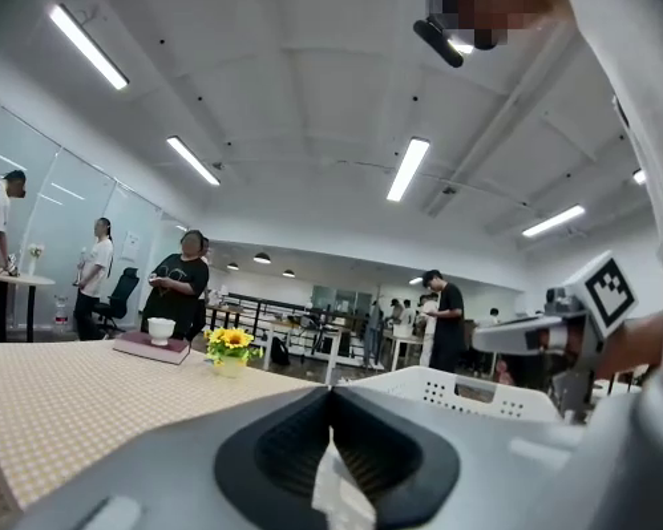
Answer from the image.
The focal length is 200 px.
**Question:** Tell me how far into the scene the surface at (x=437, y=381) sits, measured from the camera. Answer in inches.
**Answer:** About 13.2 inches.

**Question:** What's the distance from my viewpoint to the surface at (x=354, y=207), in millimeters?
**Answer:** Roughly 4157 millimeters.

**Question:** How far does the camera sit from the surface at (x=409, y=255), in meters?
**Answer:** Its depth is about 3.955 meters.

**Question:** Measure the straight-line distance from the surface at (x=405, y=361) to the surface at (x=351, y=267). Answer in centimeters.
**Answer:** It's about 265.3 centimeters.

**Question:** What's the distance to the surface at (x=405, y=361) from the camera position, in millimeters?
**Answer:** About 4213 millimeters.

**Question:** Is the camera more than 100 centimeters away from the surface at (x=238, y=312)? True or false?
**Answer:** true

